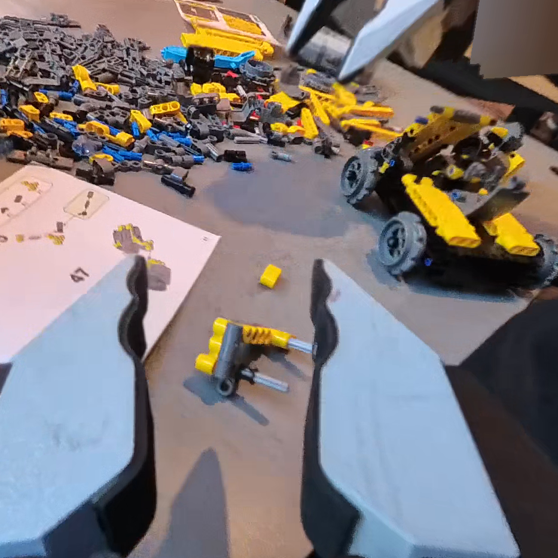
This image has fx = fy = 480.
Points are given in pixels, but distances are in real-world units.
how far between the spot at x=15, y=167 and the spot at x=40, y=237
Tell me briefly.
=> I'd say 7.1 centimetres.
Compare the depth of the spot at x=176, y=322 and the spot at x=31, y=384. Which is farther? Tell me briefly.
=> The spot at x=176, y=322 is the farther one.
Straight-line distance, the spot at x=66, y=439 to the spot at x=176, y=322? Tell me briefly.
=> About 16.2 centimetres apart.
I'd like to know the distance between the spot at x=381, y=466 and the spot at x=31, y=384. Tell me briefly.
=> Estimated: 6.1 centimetres.
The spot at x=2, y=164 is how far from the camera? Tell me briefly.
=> The depth is 27.9 centimetres.
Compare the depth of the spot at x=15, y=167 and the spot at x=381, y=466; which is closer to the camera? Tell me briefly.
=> the spot at x=381, y=466
